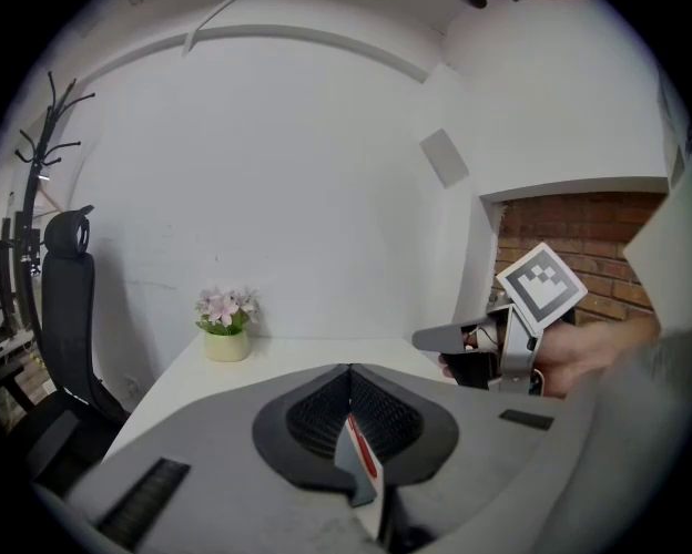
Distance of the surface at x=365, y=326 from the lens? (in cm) 66.8cm
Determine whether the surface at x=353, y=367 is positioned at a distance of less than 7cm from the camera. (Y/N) N
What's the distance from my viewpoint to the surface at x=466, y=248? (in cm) 57.5cm
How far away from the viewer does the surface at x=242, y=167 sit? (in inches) 18.2in
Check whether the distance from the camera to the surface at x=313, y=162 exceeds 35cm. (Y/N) Y
